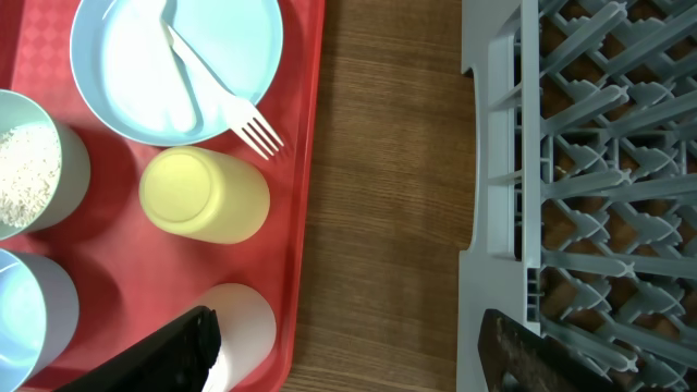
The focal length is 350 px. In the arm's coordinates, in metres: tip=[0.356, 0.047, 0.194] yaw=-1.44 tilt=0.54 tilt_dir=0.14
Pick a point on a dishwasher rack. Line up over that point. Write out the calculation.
Dishwasher rack: at (588, 163)
Going straight down, the gripper lands at: (347, 263)
Error right in the picture ≈ 0.185 m
Error up in the picture ≈ 0.079 m
Picture right, in the arm's axes = (cos(yaw), sin(yaw)) = (cos(-1.44), sin(-1.44)) = (0.130, -0.991)
Picture up, in the arm's axes = (-sin(yaw), cos(yaw)) = (0.991, 0.130)
Move = error right × picture right + error up × picture up = 0.185 × (0.130, -0.991) + 0.079 × (0.991, 0.130) = (0.102, -0.173) m
Target = tip + move = (0.356, 0.047) + (0.102, -0.173) = (0.458, -0.126) m
Length of the move = √(0.102² + (-0.173)²) = 0.201 m
Lined up before moving (within 0.02 m)? 0.201 ≥ 0.02, so no
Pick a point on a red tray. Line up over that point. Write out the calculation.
Red tray: at (307, 129)
Going straight down, the gripper lands at: (347, 263)
Error right in the picture ≈ -0.035 m
Error up in the picture ≈ 0.111 m
Picture right, in the arm's axes = (cos(yaw), sin(yaw)) = (cos(-1.44), sin(-1.44)) = (0.130, -0.991)
Picture up, in the arm's axes = (-sin(yaw), cos(yaw)) = (0.991, 0.130)
Move = error right × picture right + error up × picture up = -0.035 × (0.130, -0.991) + 0.111 × (0.991, 0.130) = (0.105, 0.049) m
Target = tip + move = (0.356, 0.047) + (0.105, 0.049) = (0.461, 0.096) m
Length of the move = √(0.105² + 0.049²) = 0.116 m
Lined up before moving (within 0.02 m)? 0.116 ≥ 0.02, so no
